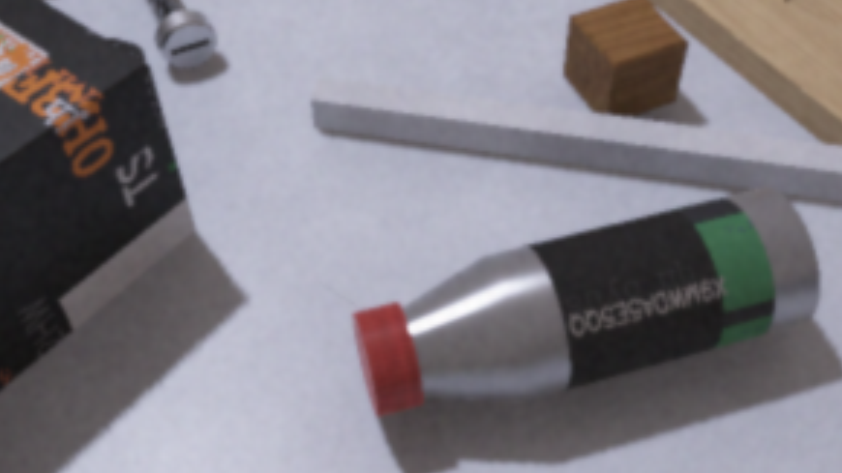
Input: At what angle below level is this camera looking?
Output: 51°
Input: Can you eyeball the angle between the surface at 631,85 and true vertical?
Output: 0°
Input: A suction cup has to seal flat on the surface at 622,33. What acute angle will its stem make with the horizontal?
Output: 90°
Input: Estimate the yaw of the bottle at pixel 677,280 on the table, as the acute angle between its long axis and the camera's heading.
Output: 75°
